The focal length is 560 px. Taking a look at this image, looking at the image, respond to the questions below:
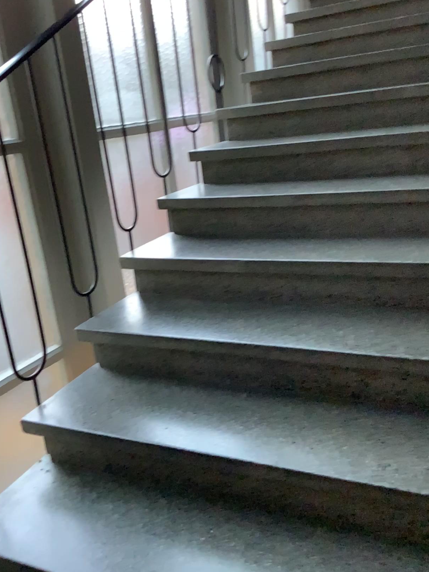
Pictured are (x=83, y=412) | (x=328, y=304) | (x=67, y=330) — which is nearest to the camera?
(x=83, y=412)

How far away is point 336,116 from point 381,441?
1.63 metres

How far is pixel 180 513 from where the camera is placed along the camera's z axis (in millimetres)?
1427

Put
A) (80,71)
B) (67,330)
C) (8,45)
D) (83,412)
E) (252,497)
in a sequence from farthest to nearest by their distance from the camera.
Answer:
(67,330) > (80,71) > (8,45) > (83,412) > (252,497)

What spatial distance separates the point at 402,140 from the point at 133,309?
1222 mm

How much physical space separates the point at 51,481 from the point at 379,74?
223cm

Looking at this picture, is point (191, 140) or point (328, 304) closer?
point (328, 304)

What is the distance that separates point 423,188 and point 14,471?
1.78 metres

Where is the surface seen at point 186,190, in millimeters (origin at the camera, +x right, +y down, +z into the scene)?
(-129, -432, 2517)

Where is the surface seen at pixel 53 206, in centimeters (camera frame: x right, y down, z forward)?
(-67, -33, 233)

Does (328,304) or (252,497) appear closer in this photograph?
(252,497)

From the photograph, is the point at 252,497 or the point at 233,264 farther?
the point at 233,264

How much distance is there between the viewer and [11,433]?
85.7 inches

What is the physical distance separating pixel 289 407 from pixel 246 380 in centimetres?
17

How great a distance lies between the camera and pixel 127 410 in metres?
1.65

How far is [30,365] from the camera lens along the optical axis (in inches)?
87.6

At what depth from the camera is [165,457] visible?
1.50 meters

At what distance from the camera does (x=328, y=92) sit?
2.68 metres

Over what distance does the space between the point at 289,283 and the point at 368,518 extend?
2.61 feet

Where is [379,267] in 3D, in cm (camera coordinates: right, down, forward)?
(50, -6, 170)

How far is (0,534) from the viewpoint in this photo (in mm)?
1427

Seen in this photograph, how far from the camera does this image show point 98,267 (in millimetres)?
2419

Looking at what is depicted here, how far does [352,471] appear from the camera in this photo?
128 cm
